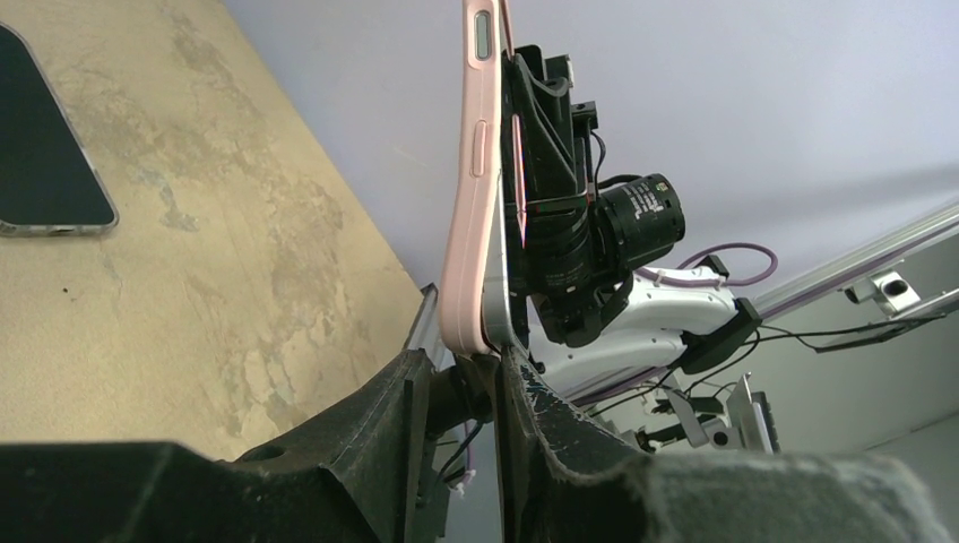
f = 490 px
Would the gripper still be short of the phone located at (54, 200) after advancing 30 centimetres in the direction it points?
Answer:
No.
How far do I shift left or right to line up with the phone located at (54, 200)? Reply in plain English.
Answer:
It's 24.7 centimetres to the left.
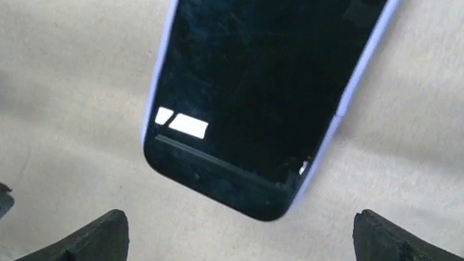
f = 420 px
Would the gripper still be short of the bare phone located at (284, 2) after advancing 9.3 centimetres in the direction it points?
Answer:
No.
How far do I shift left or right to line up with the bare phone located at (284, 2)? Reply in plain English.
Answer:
It's 1.5 centimetres to the right.
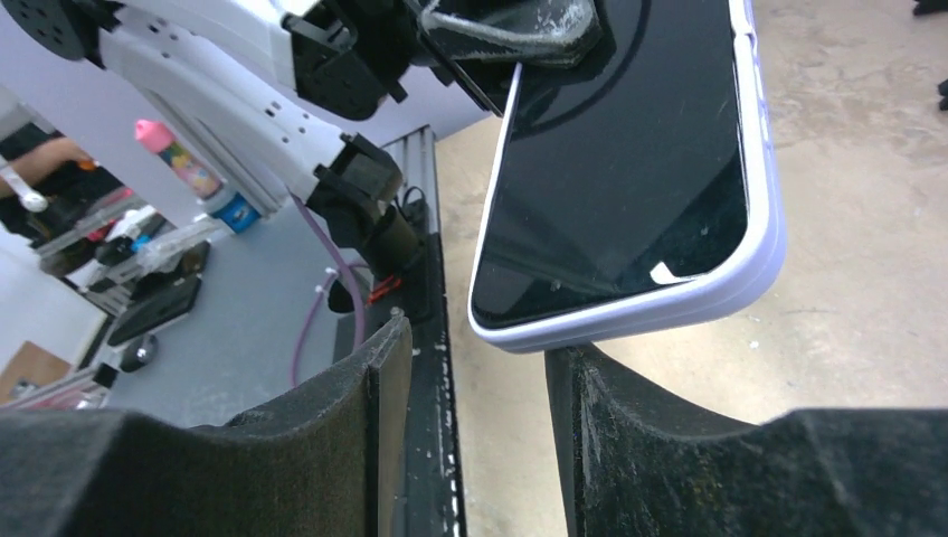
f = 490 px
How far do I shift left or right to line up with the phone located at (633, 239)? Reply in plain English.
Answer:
It's 3.2 centimetres to the right.
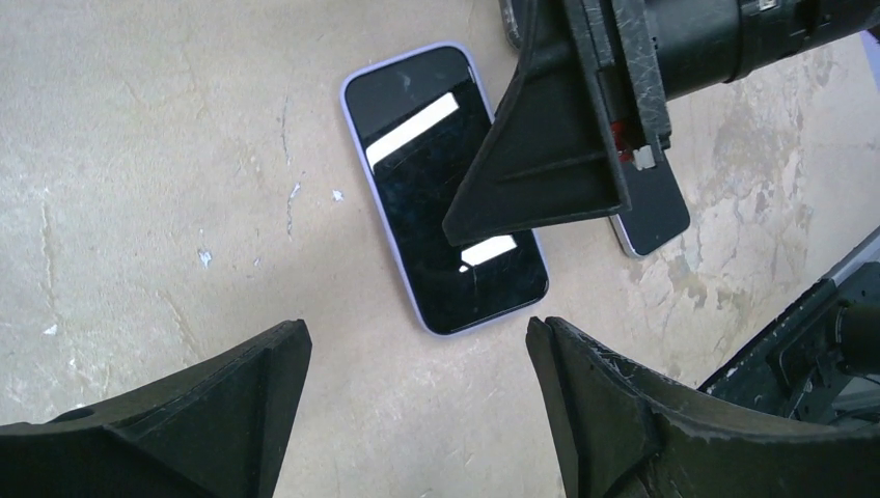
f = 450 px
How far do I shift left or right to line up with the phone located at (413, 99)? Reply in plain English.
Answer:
It's 1.1 centimetres to the left.
